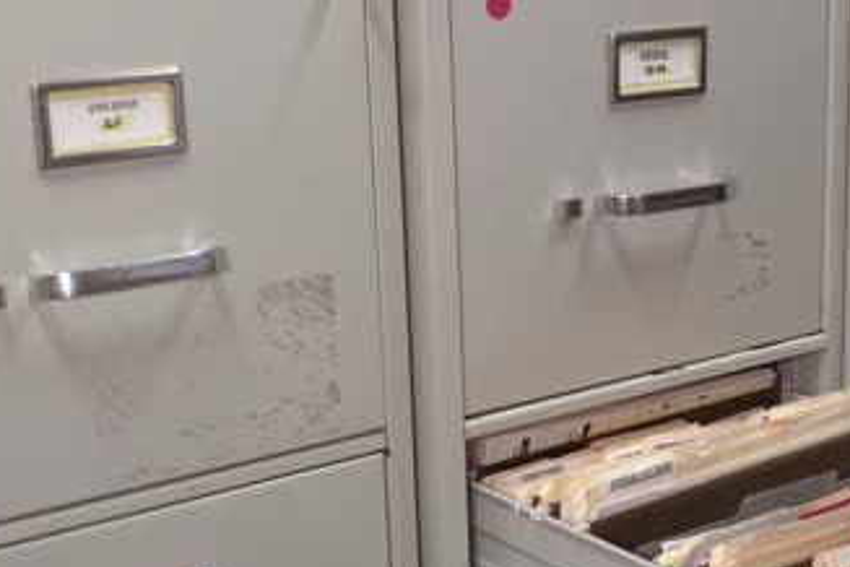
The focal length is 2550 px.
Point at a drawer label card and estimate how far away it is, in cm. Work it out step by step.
Location: (110, 118)
Edge pixels: (37, 128), (183, 110)
Apparent size = √((183 - 37)² + (128 - 110)²) = 147 px
Real size ≈ 7.8 cm
Distance from the camera = focal length × real size / apparent size = 2550 × 7.8 / 147 = 135.3 cm
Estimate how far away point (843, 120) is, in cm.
168.5
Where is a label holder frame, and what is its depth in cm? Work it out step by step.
Location: (107, 84)
Edge pixels: (35, 128), (183, 105)
Apparent size = √((183 - 35)² + (128 - 105)²) = 150 px
Real size ≈ 7.8 cm
Distance from the camera = focal length × real size / apparent size = 2550 × 7.8 / 150 = 132.6 cm
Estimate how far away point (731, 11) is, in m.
1.596
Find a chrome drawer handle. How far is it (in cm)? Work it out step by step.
Location: (128, 276)
Edge pixels: (29, 292), (224, 258)
Apparent size = √((224 - 29)² + (292 - 258)²) = 198 px
Real size ≈ 10.6 cm
Distance from the camera = focal length × real size / apparent size = 2550 × 10.6 / 198 = 136.5 cm
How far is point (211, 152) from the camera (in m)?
1.396
